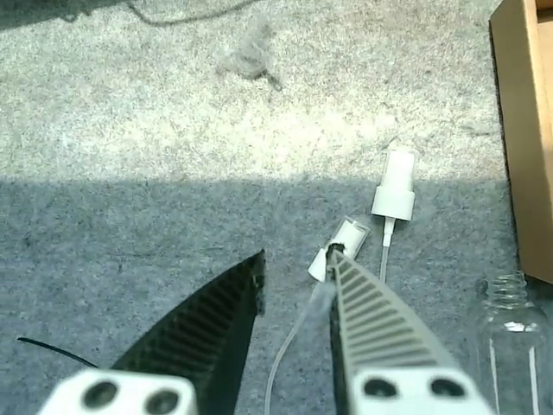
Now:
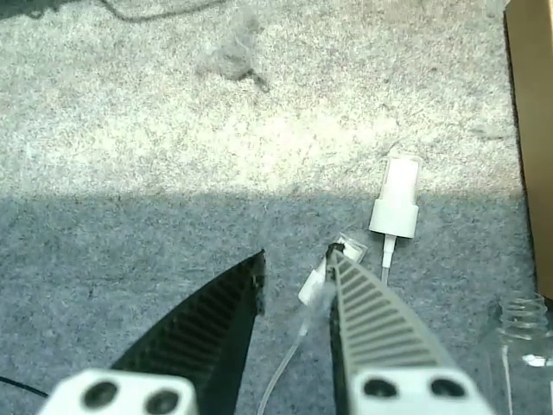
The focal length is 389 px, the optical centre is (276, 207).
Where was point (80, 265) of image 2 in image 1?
[110, 243]
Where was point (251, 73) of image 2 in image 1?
[265, 73]
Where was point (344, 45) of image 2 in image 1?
[348, 49]
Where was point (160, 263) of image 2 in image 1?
[183, 241]
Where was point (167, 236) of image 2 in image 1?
[189, 218]
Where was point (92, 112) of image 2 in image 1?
[122, 106]
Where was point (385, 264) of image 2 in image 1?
[386, 244]
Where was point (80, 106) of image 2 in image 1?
[111, 101]
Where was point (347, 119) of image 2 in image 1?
[352, 116]
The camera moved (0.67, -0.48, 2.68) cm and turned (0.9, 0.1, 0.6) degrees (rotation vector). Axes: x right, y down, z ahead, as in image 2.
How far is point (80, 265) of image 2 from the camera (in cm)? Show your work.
In image 1: (110, 243)
Lens distortion: small
Without the rotation = (110, 243) rotated by (-0.9, -0.1, -0.6) degrees = (109, 251)
Shift in x = 109 - 80 = 29 px
Pixels from centre = 109 - 276 = -167 px
Depth = (focal length × move right - pixels from centre × move ahead) / shift = (389 × 0.67 - (-167) × 2.68) / 29 = (260.63 - (-447.56)) / 29 = 708.19 / 29 = 24.4 cm
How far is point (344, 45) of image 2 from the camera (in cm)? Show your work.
In image 1: (348, 49)
Lens distortion: small
Without the rotation = (348, 49) rotated by (-0.9, -0.1, -0.6) degrees = (345, 55)
Shift in y = 55 - 45 = 10 px
Pixels from centre = 55 - 207 = -152 px
Depth = (focal length × move down - pixels from centre × move ahead) / shift = (389 × (-0.48) - (-152) × 2.68) / 10 = (-186.72 - (-407.36)) / 10 = 220.64 / 10 = 22.1 cm
